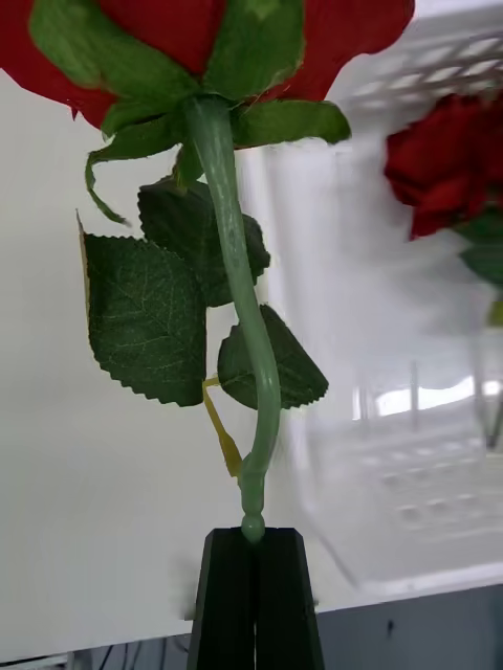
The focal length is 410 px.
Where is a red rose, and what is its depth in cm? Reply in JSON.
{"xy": [439, 165], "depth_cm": 25.3}
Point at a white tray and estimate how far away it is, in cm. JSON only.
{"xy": [397, 471], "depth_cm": 38.6}
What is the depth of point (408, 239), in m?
0.320
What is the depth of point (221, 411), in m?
0.375
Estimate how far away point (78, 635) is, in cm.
46.2
